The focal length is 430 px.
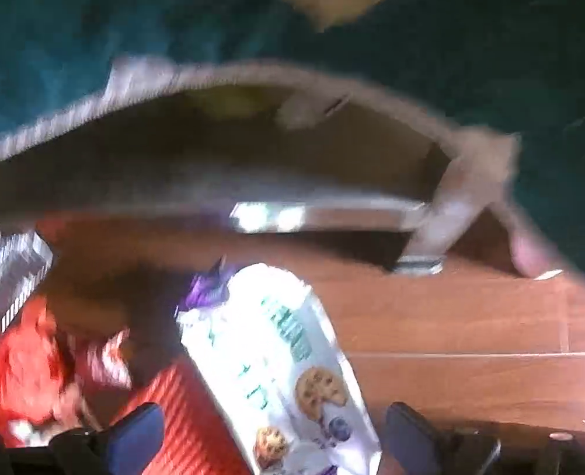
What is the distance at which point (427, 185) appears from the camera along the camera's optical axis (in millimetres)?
230

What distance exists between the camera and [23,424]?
0.808 ft

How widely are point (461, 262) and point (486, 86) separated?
0.20m

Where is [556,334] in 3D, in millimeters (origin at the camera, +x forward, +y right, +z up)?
(292, 210, -68)

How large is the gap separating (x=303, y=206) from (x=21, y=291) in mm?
230

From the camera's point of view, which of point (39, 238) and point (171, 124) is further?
point (39, 238)

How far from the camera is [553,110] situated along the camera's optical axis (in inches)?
4.72

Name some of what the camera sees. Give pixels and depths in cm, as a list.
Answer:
- white cookie packet (287, 372): 27.4 cm
- wooden floor (491, 331): 29.6 cm

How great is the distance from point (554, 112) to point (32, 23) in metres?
0.16

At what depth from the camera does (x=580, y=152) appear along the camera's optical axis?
0.12 meters

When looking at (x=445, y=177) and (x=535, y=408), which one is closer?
(x=445, y=177)

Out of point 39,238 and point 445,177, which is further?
point 39,238

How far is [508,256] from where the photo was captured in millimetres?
314

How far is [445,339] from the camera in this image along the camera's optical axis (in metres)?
0.30

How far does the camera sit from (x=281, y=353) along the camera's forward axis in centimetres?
27.7

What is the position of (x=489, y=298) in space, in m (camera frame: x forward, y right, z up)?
(0.304, 0.150, -0.042)

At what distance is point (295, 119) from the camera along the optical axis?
23.4 centimetres

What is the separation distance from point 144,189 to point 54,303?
0.17m
